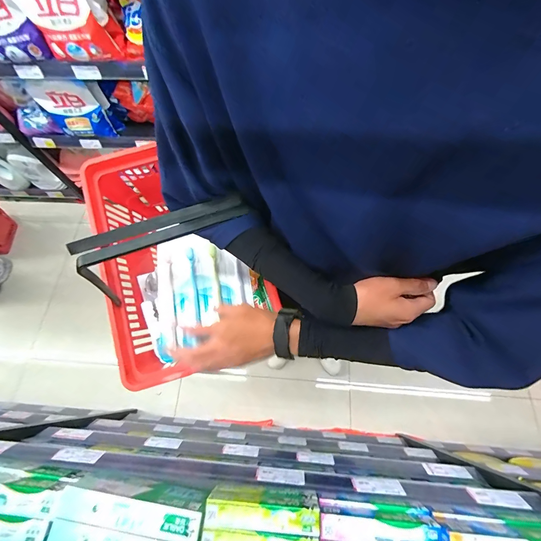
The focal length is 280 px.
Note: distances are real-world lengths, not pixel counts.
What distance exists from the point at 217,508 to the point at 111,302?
1.247 feet

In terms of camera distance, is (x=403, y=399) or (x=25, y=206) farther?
(x=25, y=206)

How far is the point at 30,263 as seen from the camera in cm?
155.8

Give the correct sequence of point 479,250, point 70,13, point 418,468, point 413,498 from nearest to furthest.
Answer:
point 479,250 < point 413,498 < point 418,468 < point 70,13

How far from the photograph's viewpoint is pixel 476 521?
1.491ft

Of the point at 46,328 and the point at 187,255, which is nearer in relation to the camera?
the point at 187,255

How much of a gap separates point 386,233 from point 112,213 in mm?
530

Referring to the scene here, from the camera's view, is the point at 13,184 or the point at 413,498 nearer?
the point at 413,498

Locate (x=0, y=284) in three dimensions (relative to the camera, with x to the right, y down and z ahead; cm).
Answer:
(-144.9, 7.3, 152.6)

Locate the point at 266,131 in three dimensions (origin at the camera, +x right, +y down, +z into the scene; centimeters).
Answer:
(-0.3, -11.4, 23.5)

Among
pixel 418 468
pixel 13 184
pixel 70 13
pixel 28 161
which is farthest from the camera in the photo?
pixel 13 184

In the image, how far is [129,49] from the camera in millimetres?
943

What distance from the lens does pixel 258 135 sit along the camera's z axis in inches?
9.41

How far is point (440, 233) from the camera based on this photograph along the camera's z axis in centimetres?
24.6

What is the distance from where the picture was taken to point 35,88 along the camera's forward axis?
104.8cm

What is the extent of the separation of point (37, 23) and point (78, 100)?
0.27 meters

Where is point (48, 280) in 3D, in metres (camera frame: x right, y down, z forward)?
(-1.240, 0.055, 1.586)

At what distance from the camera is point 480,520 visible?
467 mm

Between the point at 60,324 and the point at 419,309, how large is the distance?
5.047 feet

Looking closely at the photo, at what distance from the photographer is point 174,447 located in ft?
2.44

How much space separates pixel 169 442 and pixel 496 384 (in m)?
0.77

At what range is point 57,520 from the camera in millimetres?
453

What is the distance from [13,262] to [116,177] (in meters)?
1.42
